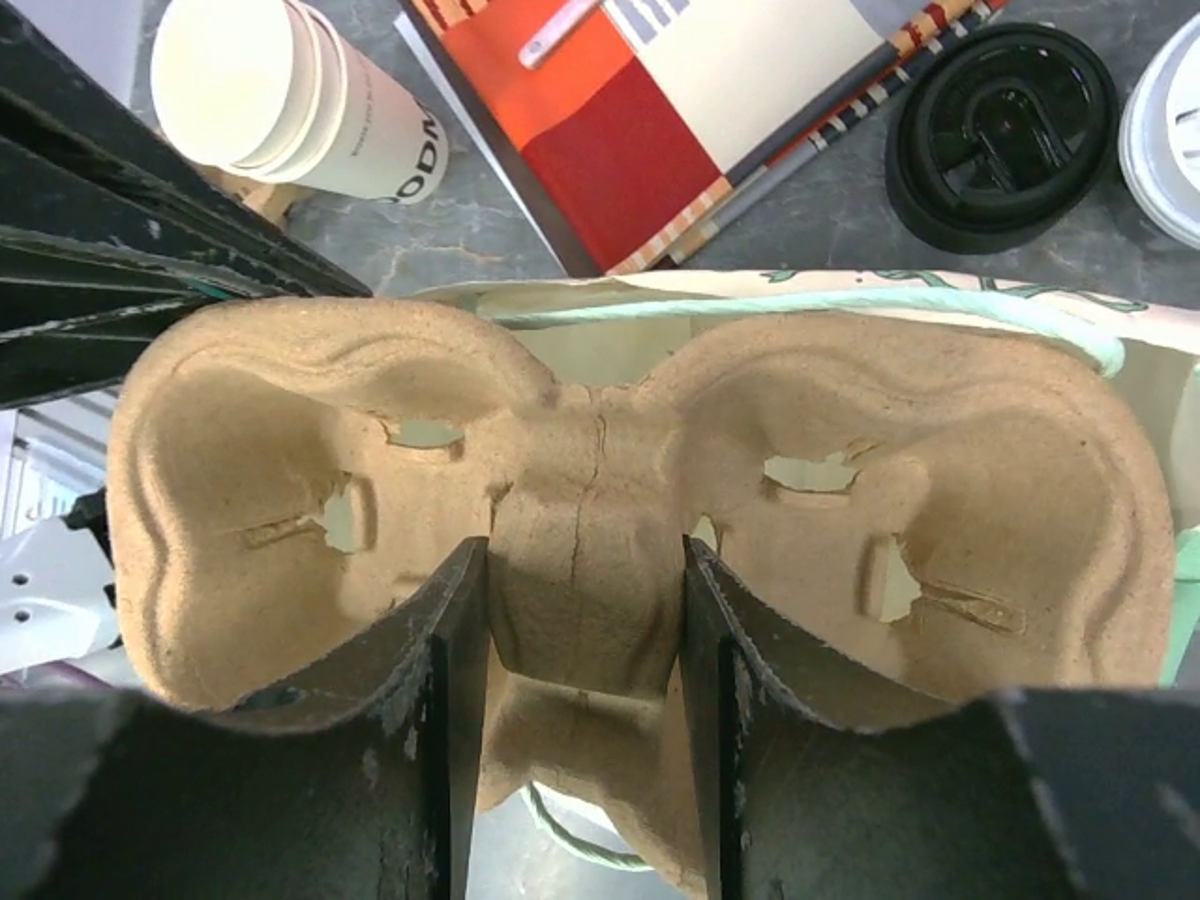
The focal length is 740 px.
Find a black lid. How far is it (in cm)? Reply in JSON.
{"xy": [1002, 139], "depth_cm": 30.5}
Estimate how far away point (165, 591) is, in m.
0.159
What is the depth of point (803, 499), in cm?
16.3
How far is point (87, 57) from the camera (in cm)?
58.2
